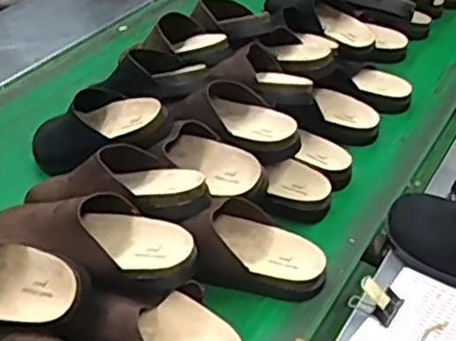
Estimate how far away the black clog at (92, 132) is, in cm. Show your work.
Opposite edges: (32, 149), (167, 109)
Actual size ≈ 21.4 cm
Apparent size = √((167 − 32)² + (149 − 109)²) = 141 px
Focal length ≈ 660 px
Distance = focal length × actual size / apparent size = 660 × 21.4 / 141 = 100.2 cm
